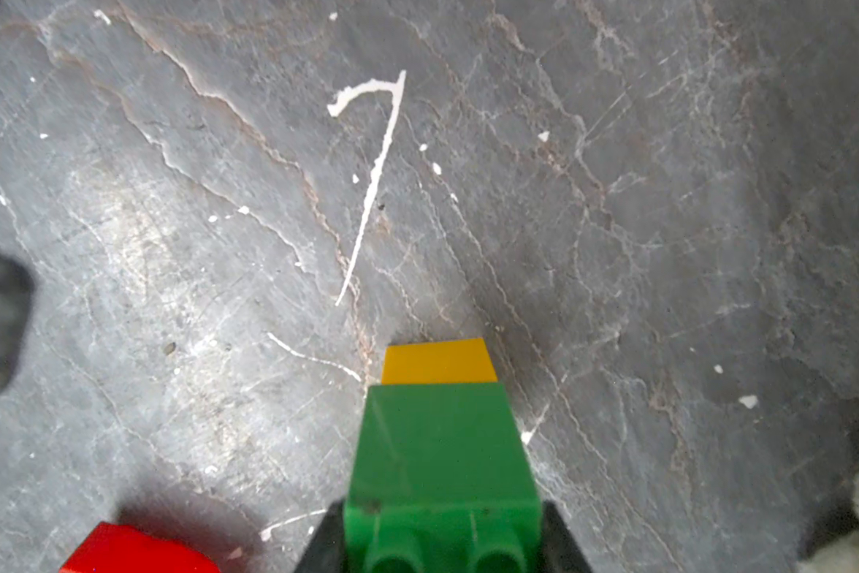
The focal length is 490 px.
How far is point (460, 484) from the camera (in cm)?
8.3
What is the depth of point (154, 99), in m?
0.14
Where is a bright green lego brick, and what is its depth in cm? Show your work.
Position in the image: (440, 501)
Endpoints: (345, 532), (539, 532)
Apparent size = 539 - 345 = 194 px
True size ≈ 3.1 cm
Distance = focal length · true size / apparent size = 490 · 3.1 / 194 = 7.8 cm
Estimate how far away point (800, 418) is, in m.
0.17
